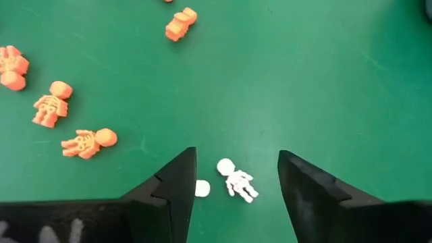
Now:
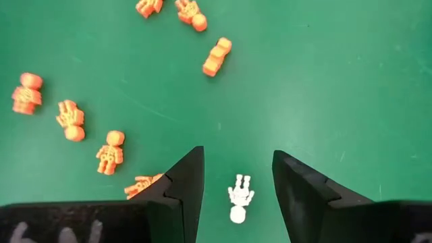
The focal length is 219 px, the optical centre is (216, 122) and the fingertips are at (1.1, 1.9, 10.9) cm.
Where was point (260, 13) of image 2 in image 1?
out of view
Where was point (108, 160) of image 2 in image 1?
[47, 110]
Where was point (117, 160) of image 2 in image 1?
[58, 111]
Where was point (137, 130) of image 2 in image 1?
[87, 85]
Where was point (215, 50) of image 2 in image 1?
[180, 15]
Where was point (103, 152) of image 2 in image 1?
[43, 102]
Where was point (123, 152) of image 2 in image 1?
[68, 106]
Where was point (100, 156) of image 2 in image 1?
[39, 105]
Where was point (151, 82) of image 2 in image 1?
[110, 41]
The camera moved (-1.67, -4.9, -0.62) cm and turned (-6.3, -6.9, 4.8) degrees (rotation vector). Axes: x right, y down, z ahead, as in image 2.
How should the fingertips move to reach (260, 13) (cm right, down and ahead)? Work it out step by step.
In image 1: out of view, so can't triangulate
Estimated depth ≈ 20.1 cm
Right of the camera = (x - centre x) * depth / focal length = (260 - 216) * 20.1 / 219 = 4.0 cm
Down from the camera = (y - centre y) * depth / focal length = (13 - 122) * 20.1 / 219 = -10.0 cm
From the fingertips = (right, down, depth) - fingertips = (4.0, -10.0, 20.1) - (1.1, 1.9, 10.9) = (2.9, -11.9, 9.2) cm
Between the fingers? no
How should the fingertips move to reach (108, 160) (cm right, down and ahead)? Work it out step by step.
In image 1: (47, 110)
Lens distortion: small
With the camera's turn undone = (47, 110) rotated by (6.3, 6.9, -4.8) degrees = (83, 100)
Parallax in y = 100 - 160 = -60 px
Pixels from centre = 100 - 122 = -22 px
Depth = (focal length * move down - pixels from centre * move ahead) / parallax = (219 * (-4.9) - (-22) * (-0.62)) / (-60) = (-1073.1 - 13.64) / (-60) = -1086.74 / (-60) = 18.1 cm
Right of the camera = (x - centre x) * depth / focal length = (108 - 216) * 18.1 / 219 = -8.9 cm
Down from the camera = (y - centre y) * depth / focal length = (160 - 122) * 18.1 / 219 = 3.1 cm
From the fingertips = (right, down, depth) - fingertips = (-8.9, 3.1, 18.1) - (1.1, 1.9, 10.9) = (-10.0, 1.2, 7.2) cm
Between the fingers? no
